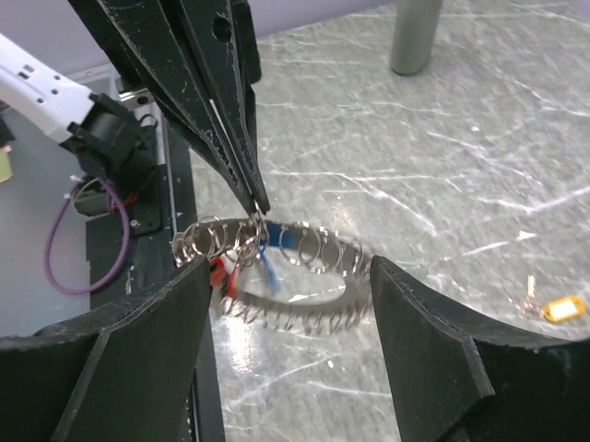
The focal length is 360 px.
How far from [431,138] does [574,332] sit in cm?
30.7

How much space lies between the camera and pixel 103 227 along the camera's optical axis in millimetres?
526

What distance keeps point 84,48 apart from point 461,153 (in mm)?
686

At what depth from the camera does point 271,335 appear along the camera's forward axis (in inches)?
17.37

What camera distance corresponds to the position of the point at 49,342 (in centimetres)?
6.2

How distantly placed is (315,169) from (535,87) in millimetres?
373

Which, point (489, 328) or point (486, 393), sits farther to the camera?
point (489, 328)

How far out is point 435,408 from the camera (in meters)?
0.08

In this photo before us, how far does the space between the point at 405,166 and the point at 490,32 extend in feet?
1.06

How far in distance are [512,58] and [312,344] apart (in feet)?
1.84

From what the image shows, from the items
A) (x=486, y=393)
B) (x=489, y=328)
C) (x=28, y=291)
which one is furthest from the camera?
(x=28, y=291)

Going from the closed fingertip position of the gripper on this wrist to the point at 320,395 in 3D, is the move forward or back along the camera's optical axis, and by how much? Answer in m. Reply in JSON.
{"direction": "forward", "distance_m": 0.257}

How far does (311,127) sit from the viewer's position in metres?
0.58

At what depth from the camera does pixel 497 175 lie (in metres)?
0.50

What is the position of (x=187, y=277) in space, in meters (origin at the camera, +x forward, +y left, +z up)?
(0.120, 0.038, -0.019)

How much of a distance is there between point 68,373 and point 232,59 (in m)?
0.13

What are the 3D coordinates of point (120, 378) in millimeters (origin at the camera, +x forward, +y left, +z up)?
(76, 39, -34)

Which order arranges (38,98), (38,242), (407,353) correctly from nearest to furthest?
(407,353)
(38,98)
(38,242)

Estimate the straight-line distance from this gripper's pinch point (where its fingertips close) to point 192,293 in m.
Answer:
0.04

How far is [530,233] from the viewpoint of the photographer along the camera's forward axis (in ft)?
1.52

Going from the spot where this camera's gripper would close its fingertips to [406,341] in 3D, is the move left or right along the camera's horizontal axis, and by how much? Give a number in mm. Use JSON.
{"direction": "right", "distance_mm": 34}

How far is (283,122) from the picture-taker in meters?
0.59

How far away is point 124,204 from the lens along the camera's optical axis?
0.53m

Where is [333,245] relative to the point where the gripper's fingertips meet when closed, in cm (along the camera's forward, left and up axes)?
(4.3, -2.2, 0.5)

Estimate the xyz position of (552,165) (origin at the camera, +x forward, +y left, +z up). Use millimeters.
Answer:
(501, -350, 75)

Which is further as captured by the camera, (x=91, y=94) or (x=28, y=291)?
(x=28, y=291)

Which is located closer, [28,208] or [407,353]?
[407,353]
